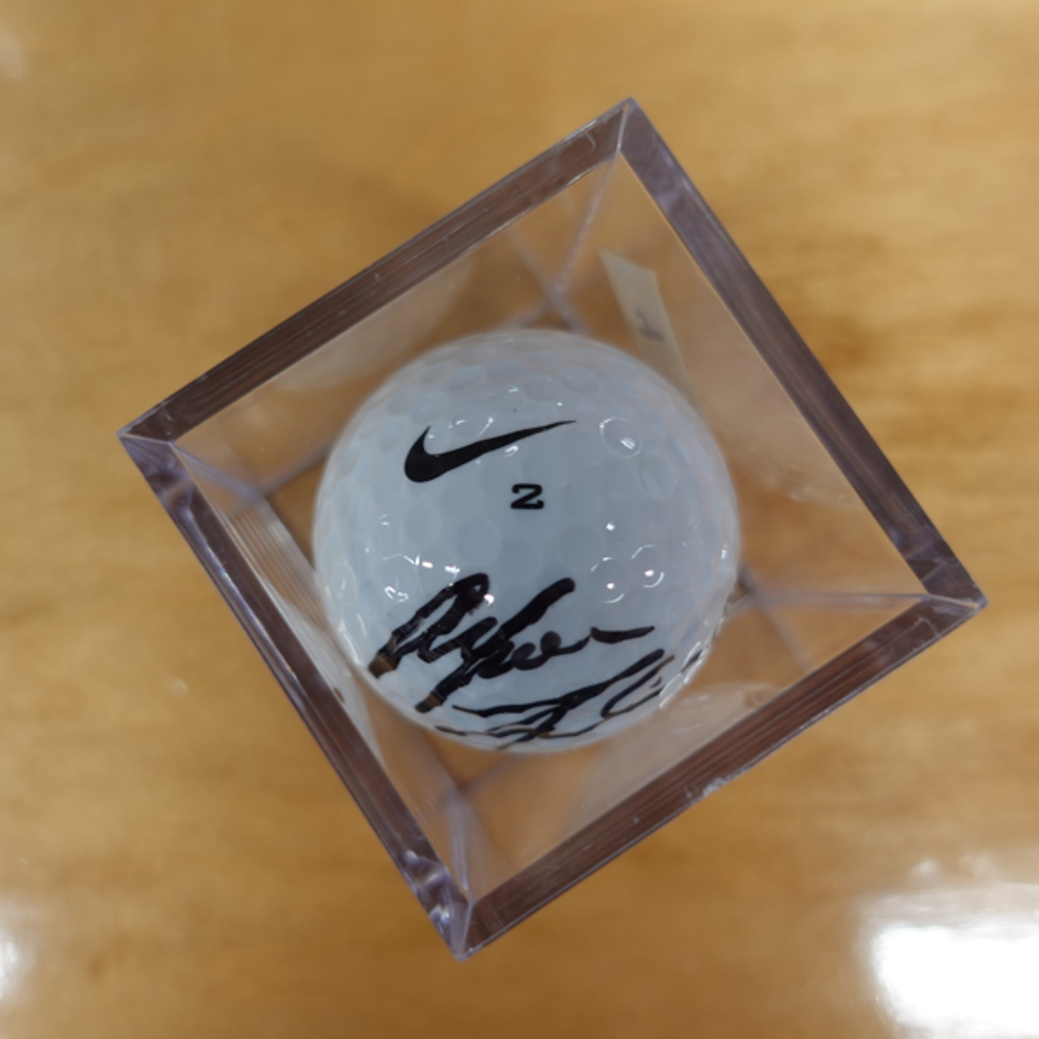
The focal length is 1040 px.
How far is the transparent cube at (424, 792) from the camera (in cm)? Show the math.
Edges: (286, 696), (810, 347)
Actual size ≈ 6.5 cm
Size in pixels = √((810 - 286)² + (696 - 347)²) = 630 px
Distance = focal length · actual size / size in pixels = 1040 · 6.5 / 630 = 10.7 cm
